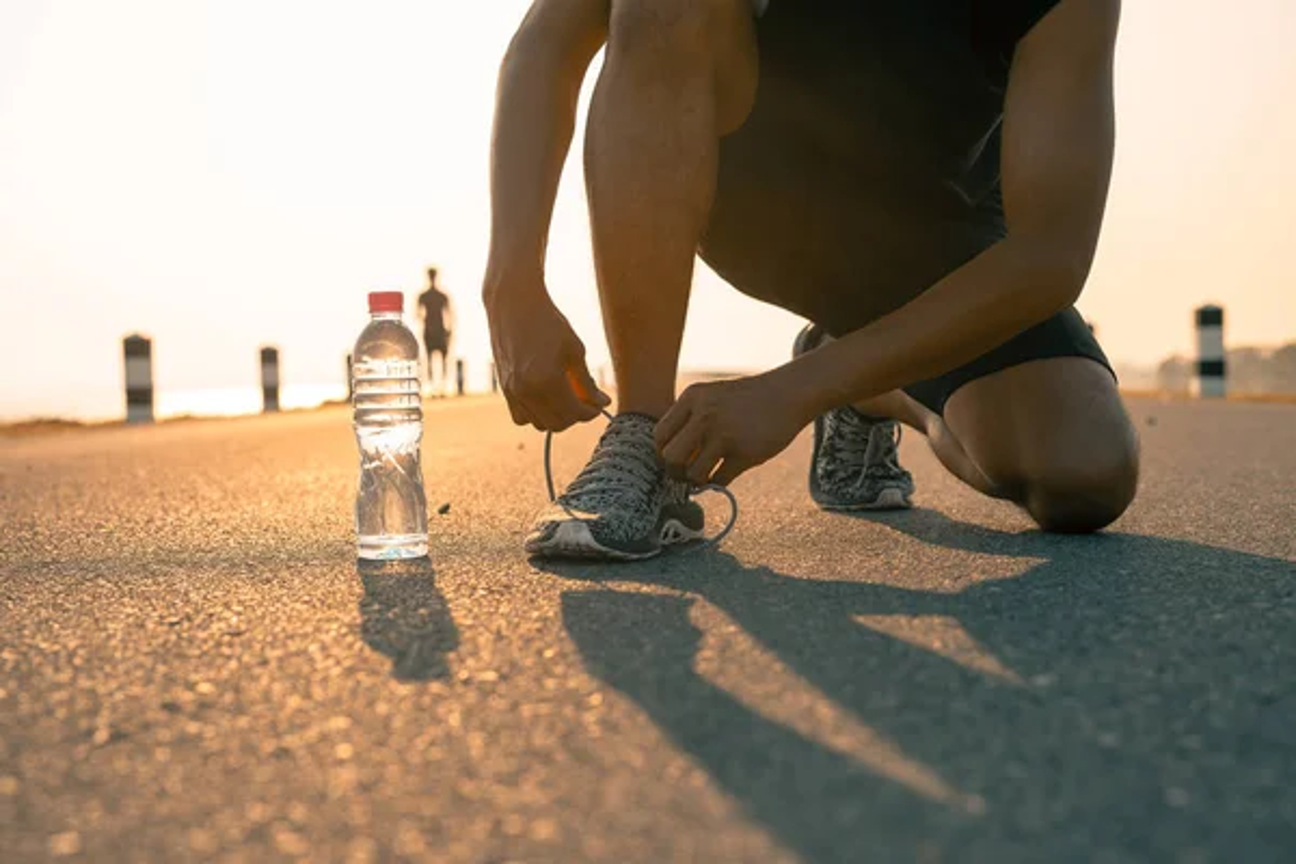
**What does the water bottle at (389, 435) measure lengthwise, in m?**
about 0.23 metres

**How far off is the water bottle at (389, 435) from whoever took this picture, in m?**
about 1.78 metres

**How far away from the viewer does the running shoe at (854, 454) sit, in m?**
about 1.93 metres

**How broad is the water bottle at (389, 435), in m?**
about 0.06 metres

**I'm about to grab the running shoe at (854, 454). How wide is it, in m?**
about 0.09 metres

